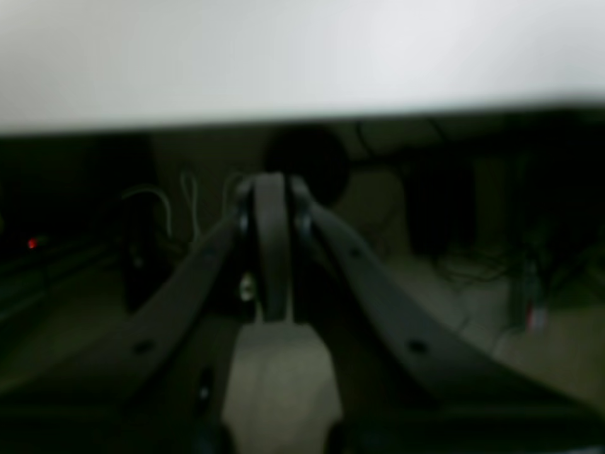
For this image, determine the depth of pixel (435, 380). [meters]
Approximately 0.051 meters.
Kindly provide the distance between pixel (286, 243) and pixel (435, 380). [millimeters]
Around 51 millimeters.
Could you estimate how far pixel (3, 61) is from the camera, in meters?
Pixel (3, 61) sits about 0.129 meters away.
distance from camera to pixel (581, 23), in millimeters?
Its depth is about 168 millimeters.
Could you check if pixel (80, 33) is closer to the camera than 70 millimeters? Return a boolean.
False
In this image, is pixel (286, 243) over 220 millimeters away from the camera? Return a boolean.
False
